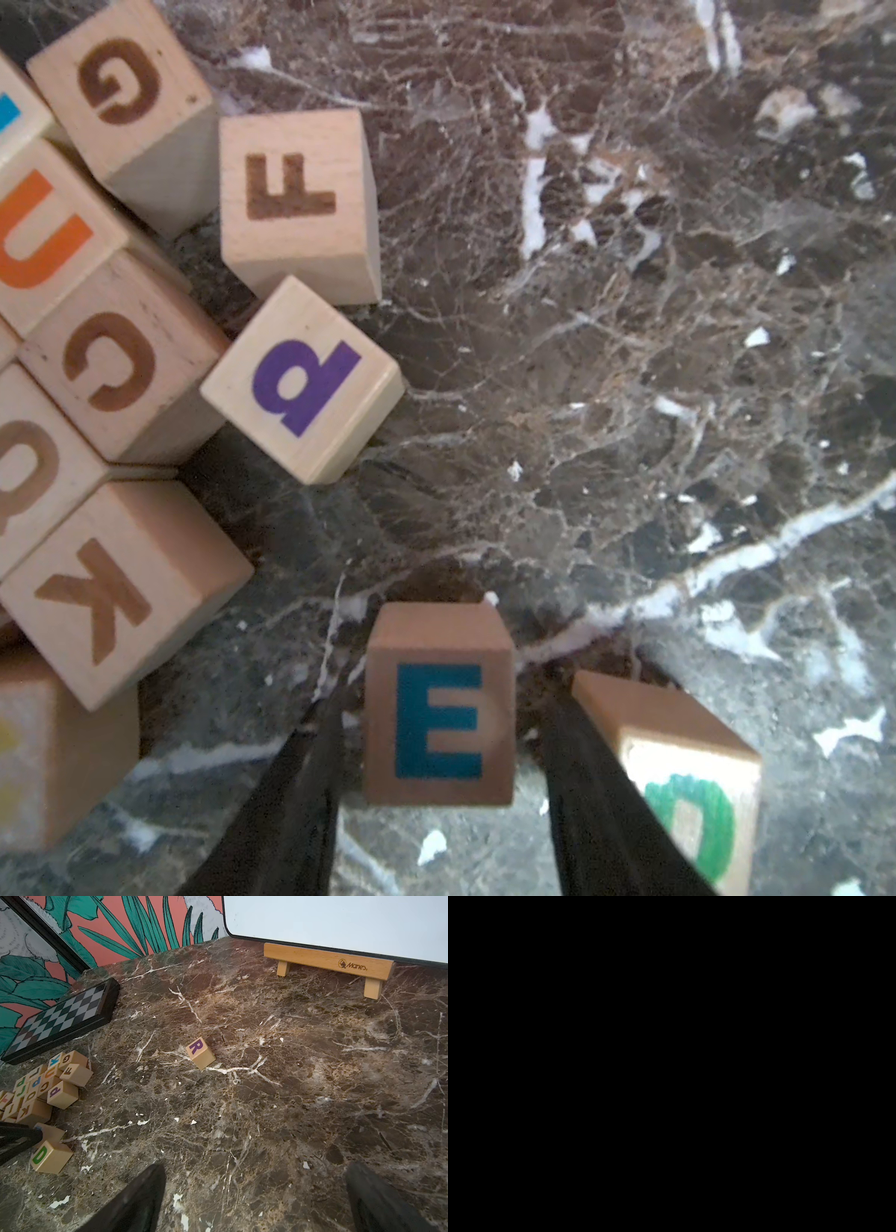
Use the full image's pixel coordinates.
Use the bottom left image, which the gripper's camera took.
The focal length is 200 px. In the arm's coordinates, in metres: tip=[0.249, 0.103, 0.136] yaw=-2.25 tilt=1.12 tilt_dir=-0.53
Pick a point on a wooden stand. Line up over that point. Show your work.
Wooden stand: pixel (328, 962)
Where the gripper would land: (290, 1196)
Error right in the image ≈ 0.086 m
Error up in the image ≈ 0.250 m
Image right, in the arm's axes = (cos(yaw), sin(yaw)) = (cos(-2.25), sin(-2.25)) = (-0.628, -0.778)
Image up, in the arm's axes = (-sin(yaw), cos(yaw)) = (0.778, -0.628)
Move = error right × image right + error up × image up = 0.086 × (-0.628, -0.778) + 0.250 × (0.778, -0.628) = (0.140, -0.224) m
Target = tip + move = (0.249, 0.103) + (0.140, -0.224) = (0.389, -0.121) m
Length of the move = √(0.140² + (-0.224)²) = 0.264 m
Lined up already (within 0.02 m)? 0.264 ≥ 0.02, so no
